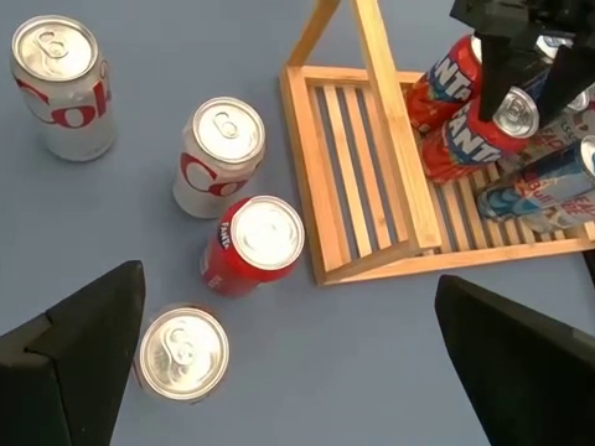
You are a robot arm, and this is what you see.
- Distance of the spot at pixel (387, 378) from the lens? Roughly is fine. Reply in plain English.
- The picture puts the spot at pixel (387, 378) at a depth of 41 cm.
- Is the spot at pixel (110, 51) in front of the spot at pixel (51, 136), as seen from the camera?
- no
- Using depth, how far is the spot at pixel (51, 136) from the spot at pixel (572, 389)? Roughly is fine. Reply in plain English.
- The direct distance between the spot at pixel (51, 136) and the spot at pixel (572, 389) works out to 37 cm.
